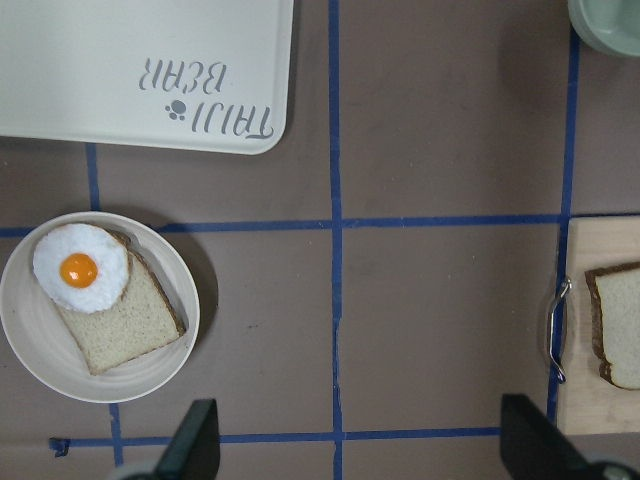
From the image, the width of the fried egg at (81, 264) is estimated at 9.4 centimetres.
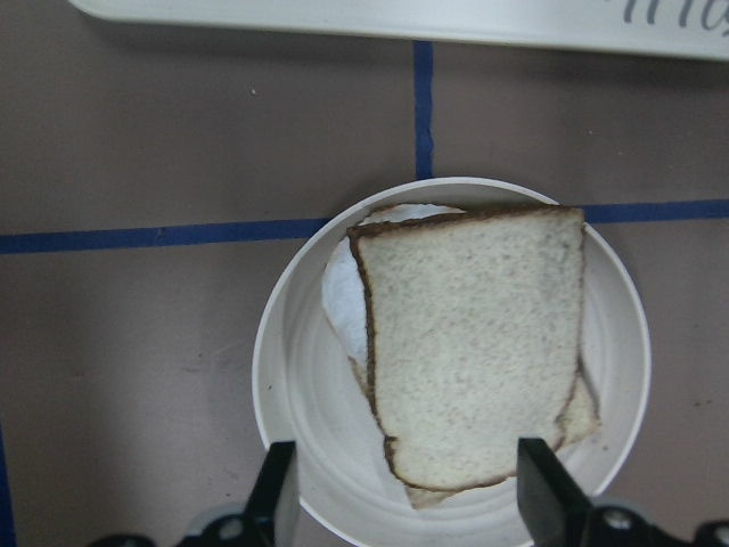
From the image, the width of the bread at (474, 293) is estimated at 10.1 centimetres.
